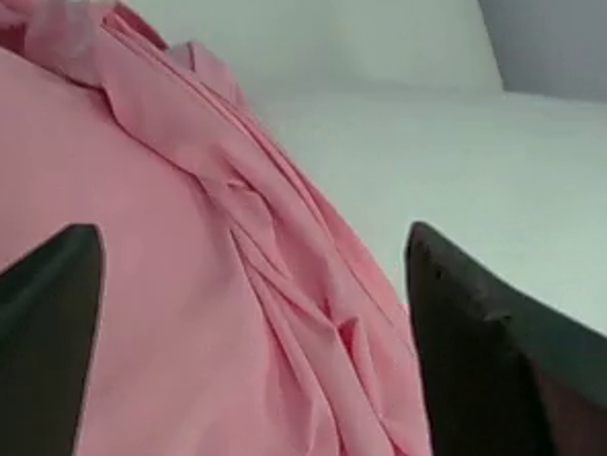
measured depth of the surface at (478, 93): 42.3 cm.
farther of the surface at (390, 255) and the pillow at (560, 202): The pillow at (560, 202).
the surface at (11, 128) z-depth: 26.2 cm.
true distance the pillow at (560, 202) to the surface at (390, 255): 10.7 cm.
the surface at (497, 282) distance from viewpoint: 11.8 cm.
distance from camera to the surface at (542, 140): 39.8 cm.
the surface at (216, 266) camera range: 28.0 cm.
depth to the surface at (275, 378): 28.6 cm.
